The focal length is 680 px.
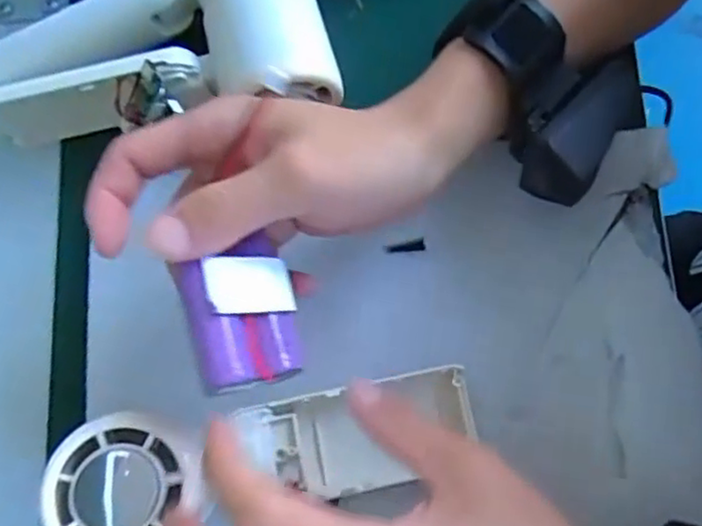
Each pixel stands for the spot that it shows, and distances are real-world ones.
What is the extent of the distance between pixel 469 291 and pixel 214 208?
0.14 metres

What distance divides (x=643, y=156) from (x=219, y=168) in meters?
0.20

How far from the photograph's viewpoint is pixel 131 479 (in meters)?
0.26

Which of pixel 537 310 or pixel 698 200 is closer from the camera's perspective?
pixel 537 310

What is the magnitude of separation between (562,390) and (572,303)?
4.0cm

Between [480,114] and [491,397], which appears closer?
[480,114]

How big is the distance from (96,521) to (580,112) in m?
0.25

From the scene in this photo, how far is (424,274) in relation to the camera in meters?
0.32

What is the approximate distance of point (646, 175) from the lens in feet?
1.05

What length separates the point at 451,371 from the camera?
0.958ft

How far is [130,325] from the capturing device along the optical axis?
12.79 inches

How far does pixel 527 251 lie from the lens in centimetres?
32.0

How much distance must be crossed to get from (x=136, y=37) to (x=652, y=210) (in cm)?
26.5

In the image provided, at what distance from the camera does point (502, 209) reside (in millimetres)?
326

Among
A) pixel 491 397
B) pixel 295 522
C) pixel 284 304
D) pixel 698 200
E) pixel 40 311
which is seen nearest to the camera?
pixel 295 522

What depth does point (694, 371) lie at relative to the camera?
0.979ft

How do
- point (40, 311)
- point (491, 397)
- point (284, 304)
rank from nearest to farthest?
1. point (284, 304)
2. point (491, 397)
3. point (40, 311)

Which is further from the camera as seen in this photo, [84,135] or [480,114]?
[84,135]

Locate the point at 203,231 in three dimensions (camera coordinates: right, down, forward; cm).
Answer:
(-4.8, -1.0, 22.9)

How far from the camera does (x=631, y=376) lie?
0.975 feet

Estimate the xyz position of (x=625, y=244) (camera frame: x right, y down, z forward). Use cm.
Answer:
(13.0, -0.9, 30.9)

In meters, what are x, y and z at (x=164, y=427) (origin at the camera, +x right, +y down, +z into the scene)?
(-0.070, 0.062, 0.266)
